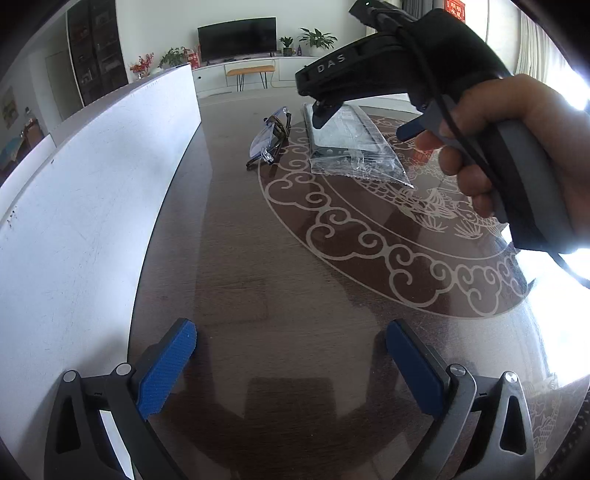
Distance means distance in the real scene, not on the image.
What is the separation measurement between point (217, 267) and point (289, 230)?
2.16 inches

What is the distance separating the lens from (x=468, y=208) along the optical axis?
17.7 cm

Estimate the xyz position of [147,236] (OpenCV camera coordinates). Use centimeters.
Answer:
(-10.8, -1.6, 14.9)

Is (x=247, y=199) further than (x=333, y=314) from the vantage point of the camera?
Yes

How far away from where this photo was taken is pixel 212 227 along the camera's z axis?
0.523 feet

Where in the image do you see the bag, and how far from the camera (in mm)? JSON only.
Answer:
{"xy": [350, 148], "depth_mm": 207}

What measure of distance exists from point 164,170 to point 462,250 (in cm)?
27.0

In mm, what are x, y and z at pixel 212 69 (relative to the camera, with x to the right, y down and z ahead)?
(-853, -2077, 1776)

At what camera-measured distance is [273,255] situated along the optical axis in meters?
0.145

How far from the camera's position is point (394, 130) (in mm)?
271

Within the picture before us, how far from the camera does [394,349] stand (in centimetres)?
9.7

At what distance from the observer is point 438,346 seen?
0.348 feet

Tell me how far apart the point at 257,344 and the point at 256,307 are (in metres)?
0.022

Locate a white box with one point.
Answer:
(74, 207)

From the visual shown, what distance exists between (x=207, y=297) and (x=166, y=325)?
0.103 ft

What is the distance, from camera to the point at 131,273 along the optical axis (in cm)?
12.2

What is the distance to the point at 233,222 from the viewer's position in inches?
6.37

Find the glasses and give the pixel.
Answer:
[271,139]

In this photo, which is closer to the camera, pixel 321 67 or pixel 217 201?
pixel 321 67

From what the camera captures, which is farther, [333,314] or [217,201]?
[217,201]
